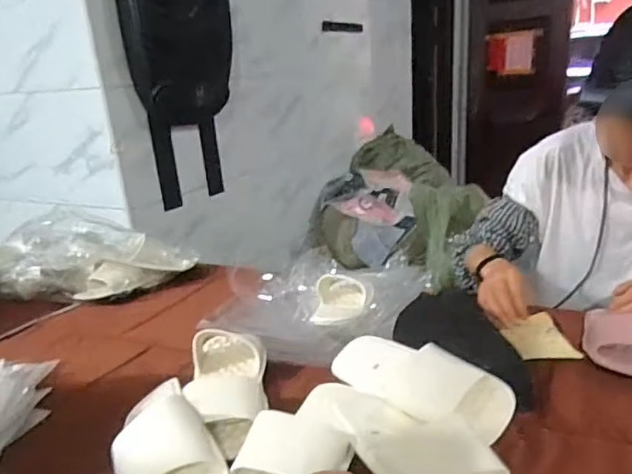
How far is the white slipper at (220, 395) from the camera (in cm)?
75.5
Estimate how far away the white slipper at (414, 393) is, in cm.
71.4
